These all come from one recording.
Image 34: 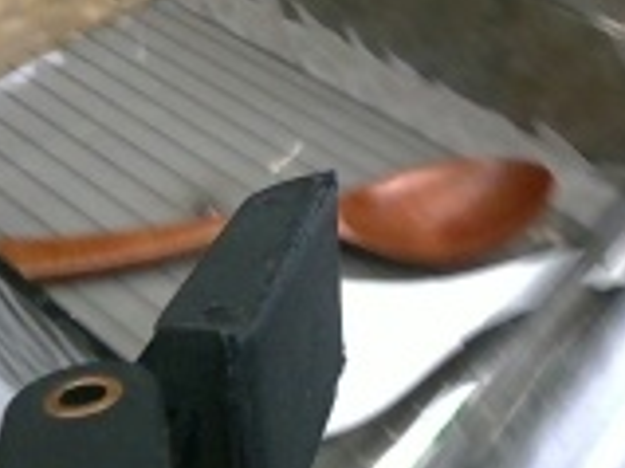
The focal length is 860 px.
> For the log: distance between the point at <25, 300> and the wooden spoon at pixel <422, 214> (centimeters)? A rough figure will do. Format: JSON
{"estimate_cm": 13}
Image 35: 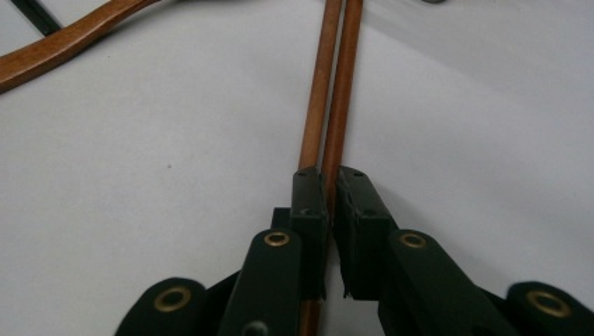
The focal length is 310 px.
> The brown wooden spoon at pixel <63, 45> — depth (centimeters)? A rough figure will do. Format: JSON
{"estimate_cm": 14}
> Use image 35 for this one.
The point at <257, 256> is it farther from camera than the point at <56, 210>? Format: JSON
{"estimate": false}
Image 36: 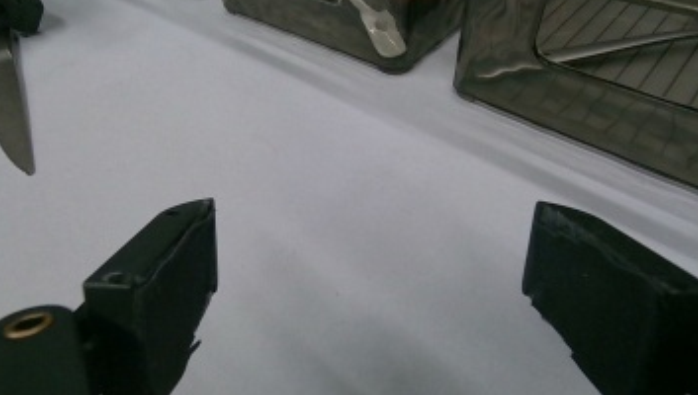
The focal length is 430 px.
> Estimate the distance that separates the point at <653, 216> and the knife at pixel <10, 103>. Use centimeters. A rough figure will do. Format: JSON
{"estimate_cm": 32}
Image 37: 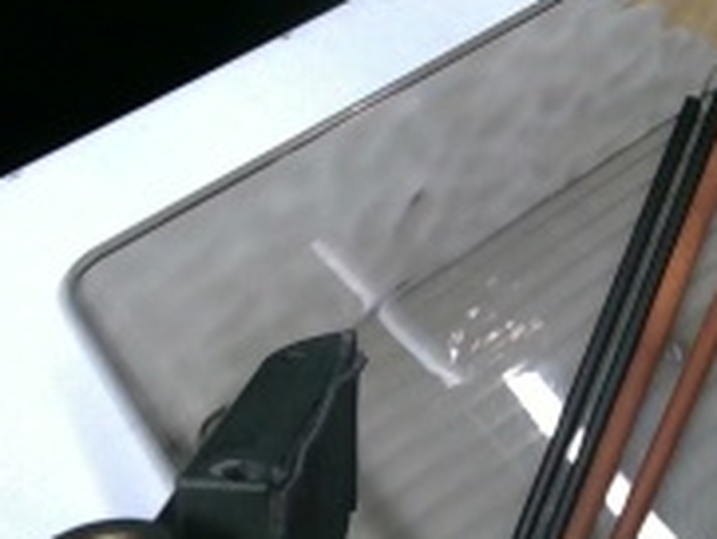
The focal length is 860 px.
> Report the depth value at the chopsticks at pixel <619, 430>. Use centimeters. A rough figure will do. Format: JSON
{"estimate_cm": 23}
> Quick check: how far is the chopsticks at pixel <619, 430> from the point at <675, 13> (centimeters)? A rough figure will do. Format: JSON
{"estimate_cm": 14}
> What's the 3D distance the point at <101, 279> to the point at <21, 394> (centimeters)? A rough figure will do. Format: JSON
{"estimate_cm": 10}
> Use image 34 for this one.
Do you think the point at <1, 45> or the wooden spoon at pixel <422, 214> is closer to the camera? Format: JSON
{"estimate": "wooden spoon at pixel <422, 214>"}
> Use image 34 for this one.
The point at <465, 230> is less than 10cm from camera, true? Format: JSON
{"estimate": false}
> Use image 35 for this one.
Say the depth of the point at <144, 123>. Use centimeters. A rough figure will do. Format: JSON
{"estimate_cm": 13}
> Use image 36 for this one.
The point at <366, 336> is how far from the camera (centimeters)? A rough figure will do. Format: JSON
{"estimate_cm": 13}
